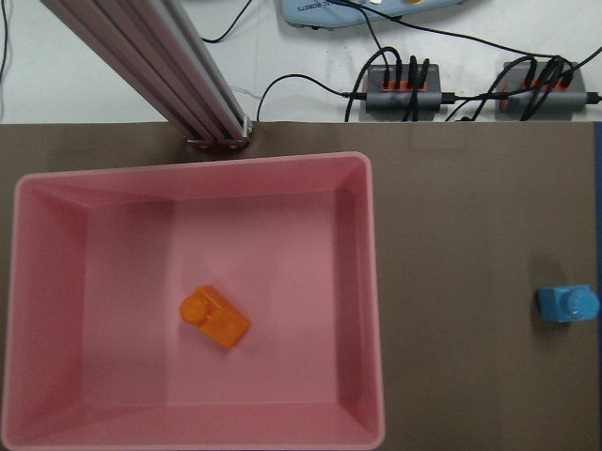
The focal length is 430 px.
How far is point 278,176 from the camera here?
0.418 meters

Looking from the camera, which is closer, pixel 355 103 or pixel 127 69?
pixel 127 69

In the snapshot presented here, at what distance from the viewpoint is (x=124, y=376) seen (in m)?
0.464

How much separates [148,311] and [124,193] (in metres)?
0.130

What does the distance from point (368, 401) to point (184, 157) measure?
32.1 cm

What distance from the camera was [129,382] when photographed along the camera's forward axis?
0.463 meters

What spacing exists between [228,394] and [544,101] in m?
0.503

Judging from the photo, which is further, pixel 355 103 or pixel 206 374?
pixel 355 103

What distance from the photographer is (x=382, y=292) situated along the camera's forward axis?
45.2 centimetres

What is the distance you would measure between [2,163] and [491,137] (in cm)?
56.0

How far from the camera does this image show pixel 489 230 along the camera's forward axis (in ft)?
1.479

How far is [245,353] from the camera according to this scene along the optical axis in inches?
17.98

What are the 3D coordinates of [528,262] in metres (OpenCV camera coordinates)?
(0.230, 0.039, 0.443)

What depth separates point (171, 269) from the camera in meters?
0.475

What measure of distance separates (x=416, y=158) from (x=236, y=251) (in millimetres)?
218

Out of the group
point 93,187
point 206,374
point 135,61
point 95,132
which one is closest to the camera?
point 135,61

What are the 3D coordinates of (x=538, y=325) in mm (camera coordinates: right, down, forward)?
(236, 102, 435)

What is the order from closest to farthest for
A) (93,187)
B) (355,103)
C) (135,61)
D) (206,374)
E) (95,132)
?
(135,61)
(93,187)
(206,374)
(95,132)
(355,103)

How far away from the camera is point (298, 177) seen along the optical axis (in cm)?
42.4

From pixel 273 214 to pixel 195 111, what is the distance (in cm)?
13.9

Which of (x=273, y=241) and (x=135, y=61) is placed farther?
(x=273, y=241)

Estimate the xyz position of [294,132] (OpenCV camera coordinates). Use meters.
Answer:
(-0.008, -0.101, 0.483)

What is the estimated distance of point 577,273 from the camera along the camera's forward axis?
438 mm
